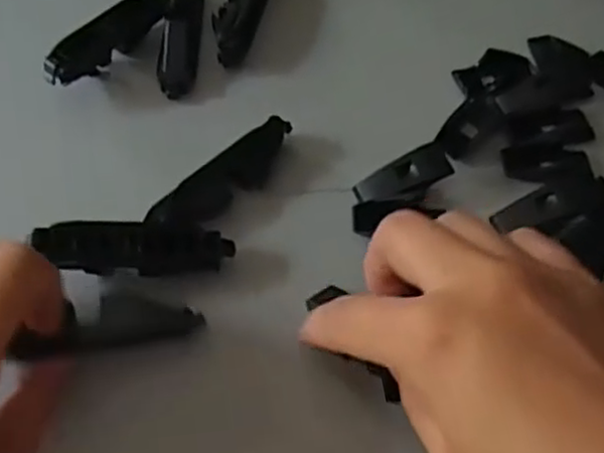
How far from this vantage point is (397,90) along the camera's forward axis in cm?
35.5

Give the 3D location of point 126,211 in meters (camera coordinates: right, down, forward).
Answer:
(-0.073, -0.006, 0.287)

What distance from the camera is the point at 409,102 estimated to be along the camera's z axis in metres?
0.351

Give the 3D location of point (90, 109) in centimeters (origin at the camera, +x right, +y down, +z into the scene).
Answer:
(-10.1, -5.6, 32.5)

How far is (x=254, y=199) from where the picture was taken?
1.011 feet

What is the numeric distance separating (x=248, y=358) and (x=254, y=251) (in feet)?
0.159

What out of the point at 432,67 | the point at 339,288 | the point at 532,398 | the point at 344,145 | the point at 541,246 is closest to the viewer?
the point at 532,398

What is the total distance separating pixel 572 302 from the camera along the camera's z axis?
0.695 ft

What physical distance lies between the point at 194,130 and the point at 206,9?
83mm

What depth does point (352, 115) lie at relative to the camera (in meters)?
0.343

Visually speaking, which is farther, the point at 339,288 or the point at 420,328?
the point at 339,288

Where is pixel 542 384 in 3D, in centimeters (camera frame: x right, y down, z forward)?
(5.9, 3.9, 18.8)

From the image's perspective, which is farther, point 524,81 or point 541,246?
point 524,81

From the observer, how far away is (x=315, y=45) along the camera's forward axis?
365 mm

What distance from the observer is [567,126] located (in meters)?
0.350

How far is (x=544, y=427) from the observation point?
0.606 ft

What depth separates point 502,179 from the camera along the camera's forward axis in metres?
0.328

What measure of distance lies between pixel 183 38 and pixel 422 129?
12.2 cm

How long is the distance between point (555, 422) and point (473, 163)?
0.169 metres

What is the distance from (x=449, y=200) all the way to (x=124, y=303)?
5.93 inches

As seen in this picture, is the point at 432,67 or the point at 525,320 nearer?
the point at 525,320

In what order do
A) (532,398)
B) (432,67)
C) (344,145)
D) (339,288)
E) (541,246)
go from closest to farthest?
(532,398) → (541,246) → (339,288) → (344,145) → (432,67)

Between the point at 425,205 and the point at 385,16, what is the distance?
0.392ft
